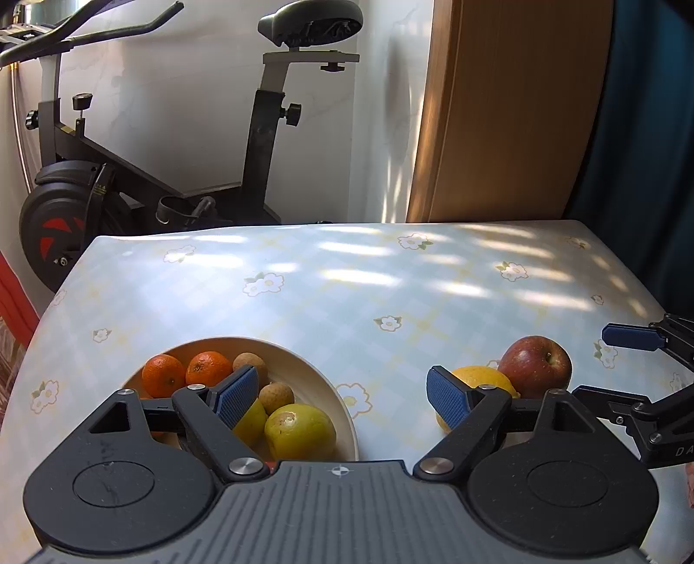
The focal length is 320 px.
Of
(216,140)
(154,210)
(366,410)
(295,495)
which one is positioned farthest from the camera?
(216,140)

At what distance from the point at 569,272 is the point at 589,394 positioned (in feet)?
1.024

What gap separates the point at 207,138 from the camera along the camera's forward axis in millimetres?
871

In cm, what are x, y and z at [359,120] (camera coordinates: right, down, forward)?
(4.7, -50.6, 85.6)

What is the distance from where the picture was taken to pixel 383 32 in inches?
20.97

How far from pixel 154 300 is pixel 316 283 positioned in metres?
0.187

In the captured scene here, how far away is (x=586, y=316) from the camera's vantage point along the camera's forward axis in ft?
1.055

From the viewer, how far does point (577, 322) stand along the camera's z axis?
1.033 ft

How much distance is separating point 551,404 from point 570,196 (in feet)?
2.012

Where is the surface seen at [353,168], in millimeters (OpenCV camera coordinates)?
(33, -408, 1012)

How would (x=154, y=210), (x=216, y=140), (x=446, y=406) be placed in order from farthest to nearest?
(x=216, y=140), (x=154, y=210), (x=446, y=406)

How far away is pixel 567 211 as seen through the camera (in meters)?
0.530

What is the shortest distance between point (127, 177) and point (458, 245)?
74.8 centimetres

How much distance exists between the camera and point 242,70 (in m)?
0.747

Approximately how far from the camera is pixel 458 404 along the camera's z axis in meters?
0.106

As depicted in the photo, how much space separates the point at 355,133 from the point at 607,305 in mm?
844

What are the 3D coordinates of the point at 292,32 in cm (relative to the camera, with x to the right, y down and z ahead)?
(-9.2, -47.7, 44.5)

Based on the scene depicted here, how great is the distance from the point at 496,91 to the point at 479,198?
0.181 metres

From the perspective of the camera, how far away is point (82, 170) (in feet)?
1.843

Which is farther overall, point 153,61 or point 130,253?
point 153,61

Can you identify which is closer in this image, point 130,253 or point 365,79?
point 130,253

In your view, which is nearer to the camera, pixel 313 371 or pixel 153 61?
pixel 313 371

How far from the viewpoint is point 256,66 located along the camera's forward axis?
29.45 inches
